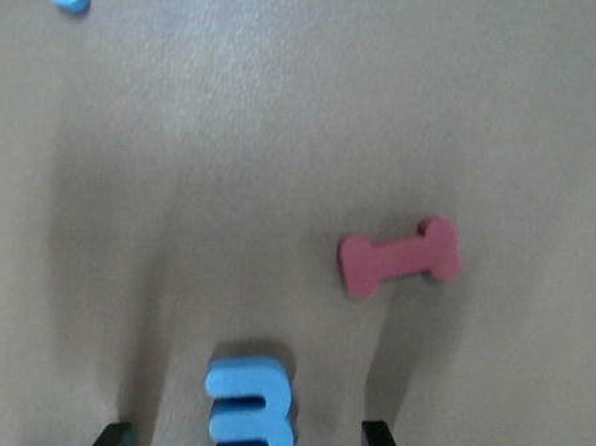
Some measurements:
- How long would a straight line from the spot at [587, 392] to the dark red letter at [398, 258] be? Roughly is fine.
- about 8 cm
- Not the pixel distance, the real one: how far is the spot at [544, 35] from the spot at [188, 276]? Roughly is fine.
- about 12 cm
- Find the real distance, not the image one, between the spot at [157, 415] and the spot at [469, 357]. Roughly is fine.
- about 9 cm
